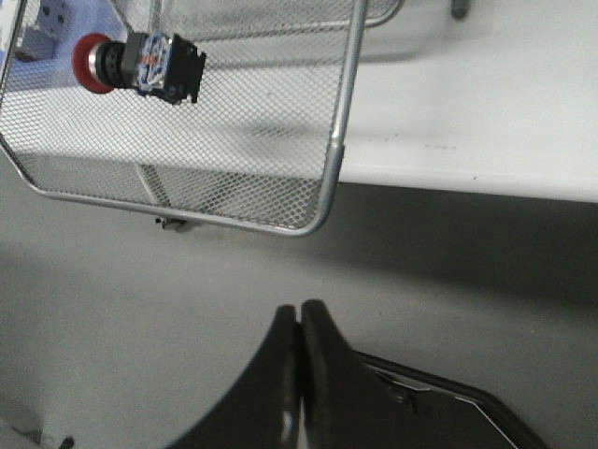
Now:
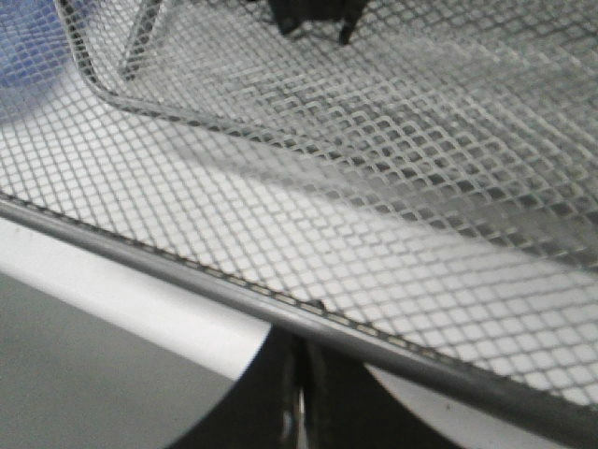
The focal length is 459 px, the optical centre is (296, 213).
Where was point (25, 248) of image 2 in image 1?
[118, 138]
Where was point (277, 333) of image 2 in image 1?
on the gripper
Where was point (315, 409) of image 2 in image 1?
on the gripper
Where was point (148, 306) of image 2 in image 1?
[185, 147]
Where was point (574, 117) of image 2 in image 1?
out of view
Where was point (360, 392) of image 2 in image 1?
on the gripper
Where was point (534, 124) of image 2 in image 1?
out of view
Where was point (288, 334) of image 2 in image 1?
on the gripper
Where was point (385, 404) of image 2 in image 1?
on the gripper
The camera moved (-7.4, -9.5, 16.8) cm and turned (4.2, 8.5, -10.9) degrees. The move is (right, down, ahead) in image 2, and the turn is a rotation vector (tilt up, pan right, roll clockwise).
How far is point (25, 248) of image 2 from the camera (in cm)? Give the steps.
Same point in image 1: (118, 138)
Lens distortion: small
Corrected for the turn = (118, 138) rotated by (-4.2, -8.5, 10.9) degrees = (53, 127)
Shift in y = 127 - 248 = -121 px
Pixels from centre = 127 - 213 = -86 px
Depth = (focal length * move down - pixels from centre * move ahead) / shift = (459 * (-9.5) - (-86) * 16.8) / (-121) = (-4360.5 - (-1444.8)) / (-121) = -2915.7 / (-121) = 24.1 cm
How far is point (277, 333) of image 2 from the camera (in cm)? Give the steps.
Same point in image 1: it moves with the camera, so can't triangulate
Estimated depth ~ 9.5 cm
